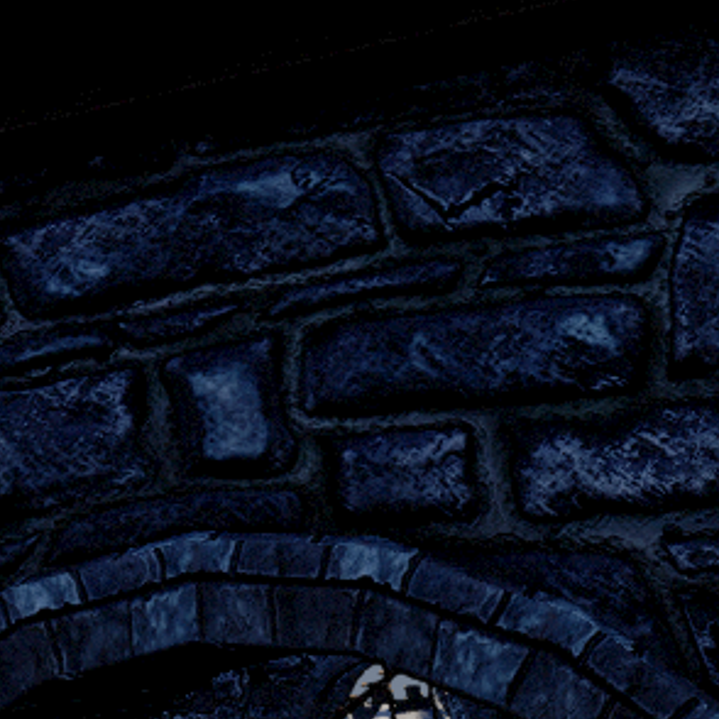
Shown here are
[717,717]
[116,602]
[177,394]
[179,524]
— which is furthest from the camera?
[177,394]

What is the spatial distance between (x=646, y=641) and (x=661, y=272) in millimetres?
1061

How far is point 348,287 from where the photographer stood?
2503 millimetres

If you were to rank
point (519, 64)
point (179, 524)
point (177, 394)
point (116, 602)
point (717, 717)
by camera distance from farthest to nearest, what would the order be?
point (519, 64)
point (177, 394)
point (179, 524)
point (116, 602)
point (717, 717)

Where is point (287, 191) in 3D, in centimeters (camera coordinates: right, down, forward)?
(-25, -55, 265)

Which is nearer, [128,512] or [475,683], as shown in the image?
[475,683]

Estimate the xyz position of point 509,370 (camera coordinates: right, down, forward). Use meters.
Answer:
(0.43, 0.04, 2.37)

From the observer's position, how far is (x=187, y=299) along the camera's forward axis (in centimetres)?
253

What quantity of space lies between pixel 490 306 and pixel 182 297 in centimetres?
97

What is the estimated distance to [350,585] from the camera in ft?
6.80

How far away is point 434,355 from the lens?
240 centimetres

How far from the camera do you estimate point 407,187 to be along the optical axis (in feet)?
8.59

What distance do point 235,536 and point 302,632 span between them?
329 mm

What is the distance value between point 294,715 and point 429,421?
12.1 m

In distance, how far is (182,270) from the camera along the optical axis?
101 inches

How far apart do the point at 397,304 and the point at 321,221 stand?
1.28ft

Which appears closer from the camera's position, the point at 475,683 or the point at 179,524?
the point at 475,683

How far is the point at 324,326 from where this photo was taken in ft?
8.07

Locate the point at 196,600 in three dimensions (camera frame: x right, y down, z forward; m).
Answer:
(-0.45, 0.67, 2.08)

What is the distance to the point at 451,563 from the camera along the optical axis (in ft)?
6.99

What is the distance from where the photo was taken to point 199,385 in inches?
95.1

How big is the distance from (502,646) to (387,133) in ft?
5.45

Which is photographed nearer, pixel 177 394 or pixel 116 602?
pixel 116 602
